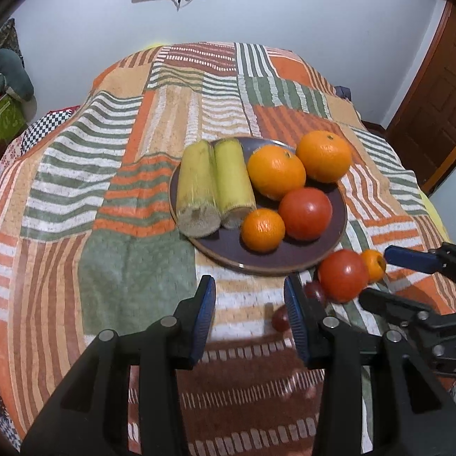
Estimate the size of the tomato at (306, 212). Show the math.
Physical size ~ 4.8 cm
Opposite edges: (297, 188), (316, 238)
Size in pixels = sqrt((316 - 297)**2 + (238 - 188)**2) = 53 px
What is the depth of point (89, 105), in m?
0.240
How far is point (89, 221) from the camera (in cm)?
17.2
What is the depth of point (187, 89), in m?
0.318
